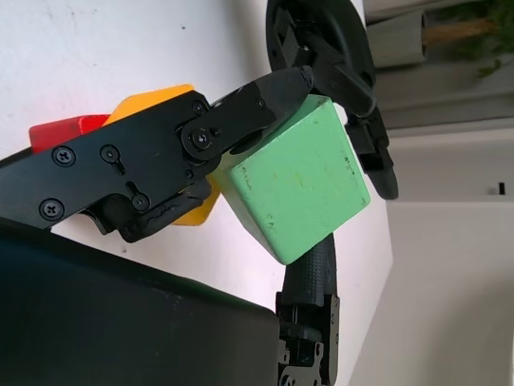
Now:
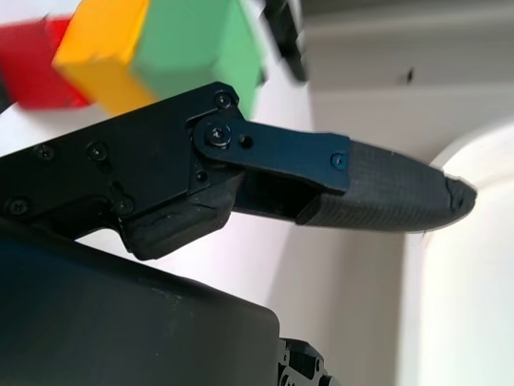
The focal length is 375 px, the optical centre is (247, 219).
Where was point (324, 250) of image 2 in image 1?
[403, 380]
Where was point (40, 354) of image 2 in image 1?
on the gripper
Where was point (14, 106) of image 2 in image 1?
hidden
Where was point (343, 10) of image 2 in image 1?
[423, 126]
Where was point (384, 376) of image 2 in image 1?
out of view
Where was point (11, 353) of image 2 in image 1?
on the gripper
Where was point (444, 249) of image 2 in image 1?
out of view
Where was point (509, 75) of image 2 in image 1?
out of view
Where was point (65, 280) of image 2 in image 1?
on the gripper
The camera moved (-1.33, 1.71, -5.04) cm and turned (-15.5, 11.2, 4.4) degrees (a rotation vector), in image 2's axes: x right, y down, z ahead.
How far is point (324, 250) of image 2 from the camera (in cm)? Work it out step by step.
Same point in image 1: (403, 380)
Lens distortion: small
Without the rotation = (403, 380) rotated by (15.5, -11.2, -4.4) degrees = (322, 256)
Parallax in y = 256 - 250 = 6 px, too small to triangulate
Estimated depth ≈ 113.1 cm
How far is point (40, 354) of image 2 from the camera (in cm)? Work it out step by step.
Same point in image 1: it moves with the camera, so can't triangulate
Estimated depth ≈ 5.3 cm
